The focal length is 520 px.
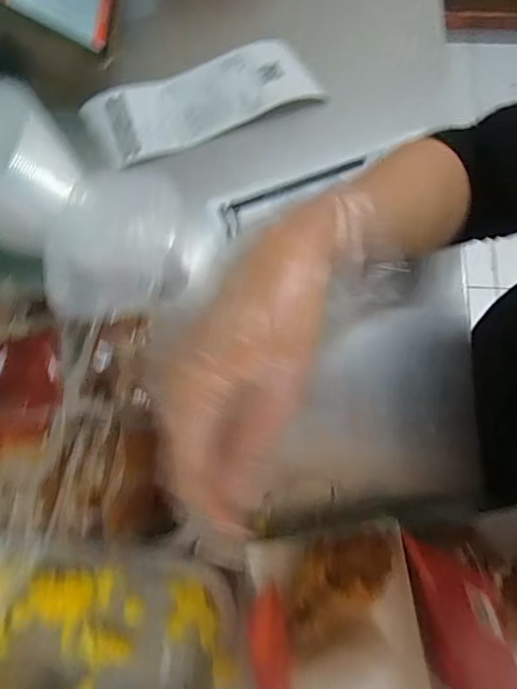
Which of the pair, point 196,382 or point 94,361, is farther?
point 94,361

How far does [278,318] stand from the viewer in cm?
24.1

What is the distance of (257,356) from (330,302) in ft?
0.146

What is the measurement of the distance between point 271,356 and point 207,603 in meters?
0.252

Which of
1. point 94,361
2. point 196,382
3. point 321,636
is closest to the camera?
point 196,382

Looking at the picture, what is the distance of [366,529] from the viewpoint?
41.3cm

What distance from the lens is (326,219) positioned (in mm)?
244

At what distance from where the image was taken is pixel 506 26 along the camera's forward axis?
135.2 cm

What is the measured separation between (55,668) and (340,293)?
0.372m

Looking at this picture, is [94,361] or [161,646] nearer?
[94,361]

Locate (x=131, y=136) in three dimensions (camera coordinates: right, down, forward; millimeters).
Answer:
(-125, -211, 470)

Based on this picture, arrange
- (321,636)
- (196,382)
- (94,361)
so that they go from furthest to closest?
(321,636) → (94,361) → (196,382)

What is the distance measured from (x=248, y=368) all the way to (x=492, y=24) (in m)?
1.610

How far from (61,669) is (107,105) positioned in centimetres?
47.5

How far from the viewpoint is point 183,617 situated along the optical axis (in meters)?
0.424

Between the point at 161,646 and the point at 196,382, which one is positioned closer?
the point at 196,382

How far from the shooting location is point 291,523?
432 millimetres

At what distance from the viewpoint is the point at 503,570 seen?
1.373 ft

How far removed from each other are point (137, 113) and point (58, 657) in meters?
0.460

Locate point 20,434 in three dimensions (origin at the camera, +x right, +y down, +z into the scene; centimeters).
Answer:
(-16.8, 5.5, 37.6)

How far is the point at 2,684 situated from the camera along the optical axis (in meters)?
0.426

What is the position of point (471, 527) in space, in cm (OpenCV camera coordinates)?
(15.1, 11.9, 41.0)

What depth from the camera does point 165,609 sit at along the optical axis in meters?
0.435
